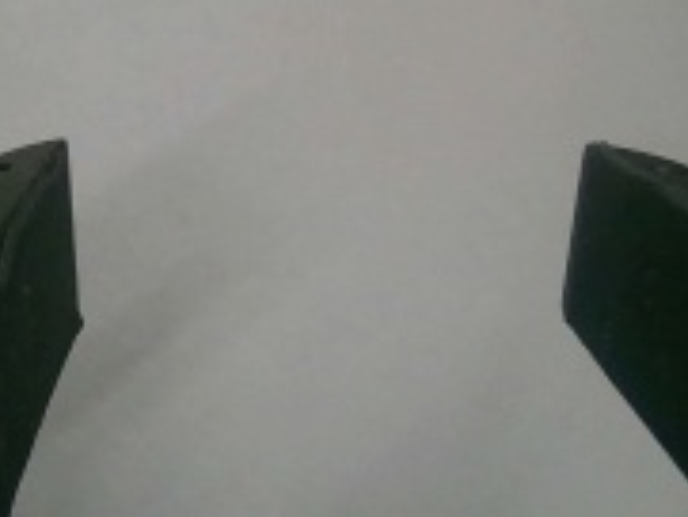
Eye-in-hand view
In this image, the depth of point [180, 298] is roughly 15.5cm.
The camera is separated from point [153, 416] by 14.5cm.
Measured in 3D, the distance from point [153, 416] to point [9, 77] is 7.2cm.
